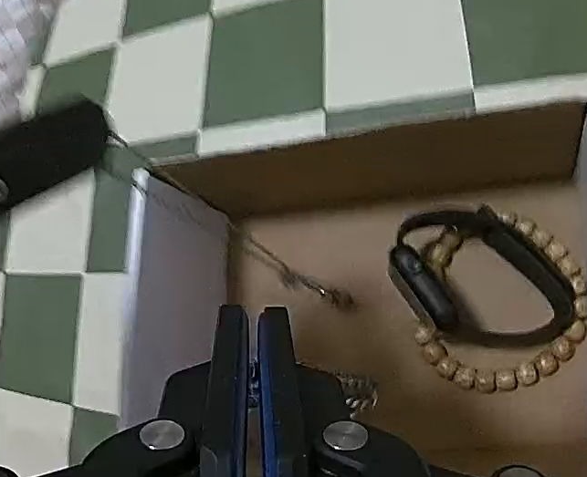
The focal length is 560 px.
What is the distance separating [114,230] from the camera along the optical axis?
320mm

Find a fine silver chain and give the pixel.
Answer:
(301, 279)

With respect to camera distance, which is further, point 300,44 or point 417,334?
point 300,44

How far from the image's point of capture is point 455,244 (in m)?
0.24

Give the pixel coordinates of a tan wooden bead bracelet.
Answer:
(562,348)

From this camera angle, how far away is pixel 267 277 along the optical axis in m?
0.27

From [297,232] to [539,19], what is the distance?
161mm

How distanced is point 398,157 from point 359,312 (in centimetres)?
7.6

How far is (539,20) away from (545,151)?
0.09 meters

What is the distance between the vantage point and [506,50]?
24.8 cm

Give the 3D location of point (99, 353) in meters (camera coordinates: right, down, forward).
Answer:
(-0.109, 0.067, 0.304)

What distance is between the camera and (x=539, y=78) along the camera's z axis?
0.24 meters

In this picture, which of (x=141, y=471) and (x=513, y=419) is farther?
(x=513, y=419)

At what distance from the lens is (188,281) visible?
0.25 m

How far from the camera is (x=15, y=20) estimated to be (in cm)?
43.4

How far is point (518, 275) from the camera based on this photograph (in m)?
0.23

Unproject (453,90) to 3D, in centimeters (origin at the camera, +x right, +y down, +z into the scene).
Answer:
(7.7, -6.9, 25.6)

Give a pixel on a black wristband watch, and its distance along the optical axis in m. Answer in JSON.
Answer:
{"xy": [474, 289], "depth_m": 0.232}

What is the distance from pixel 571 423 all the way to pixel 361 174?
0.14 meters

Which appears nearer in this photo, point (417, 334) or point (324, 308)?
point (417, 334)
